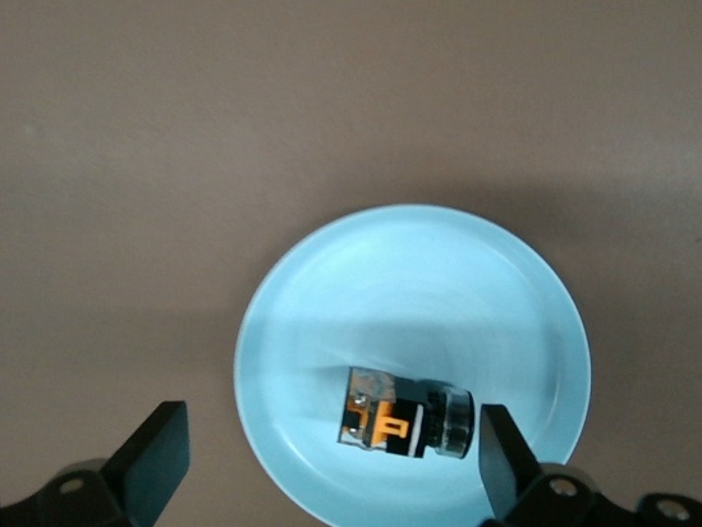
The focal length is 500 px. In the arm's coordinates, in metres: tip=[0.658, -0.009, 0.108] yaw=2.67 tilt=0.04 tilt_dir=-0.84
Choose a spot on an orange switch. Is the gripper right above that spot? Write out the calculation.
Orange switch: pixel (405, 415)
Going straight down, the gripper lands at: (352, 341)
Offset right in the image ≈ 0.028 m
Offset up in the image ≈ -0.030 m
Image right, in the arm's axes = (cos(yaw), sin(yaw)) = (cos(2.67), sin(2.67)) = (-0.891, 0.454)
Image up, in the arm's axes = (-sin(yaw), cos(yaw)) = (-0.454, -0.891)
Move = offset right × image right + offset up × image up = 0.028 × (-0.891, 0.454) + (-0.030) × (-0.454, -0.891) = (-0.011, 0.039) m
Target = tip + move = (0.658, -0.009) + (-0.011, 0.039) = (0.647, 0.030) m
Distance to move = √((-0.011)² + 0.039²) = 0.041 m
Lined up (within 0.02 m)? 0.041 ≥ 0.02, so no
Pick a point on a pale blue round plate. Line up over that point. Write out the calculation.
Pale blue round plate: pixel (335, 315)
Going straight down, the gripper lands at: (352, 341)
Offset right in the image ≈ -0.009 m
Offset up in the image ≈ 0.015 m
Image right, in the arm's axes = (cos(yaw), sin(yaw)) = (cos(2.67), sin(2.67)) = (-0.891, 0.454)
Image up, in the arm's axes = (-sin(yaw), cos(yaw)) = (-0.454, -0.891)
Move = offset right × image right + offset up × image up = -0.009 × (-0.891, 0.454) + 0.015 × (-0.454, -0.891) = (0.001, -0.017) m
Target = tip + move = (0.658, -0.009) + (0.001, -0.017) = (0.659, -0.026) m
Distance to move = √(0.001² + (-0.017)²) = 0.017 m
Lined up already (within 0.02 m)? 0.017 < 0.02, so yes
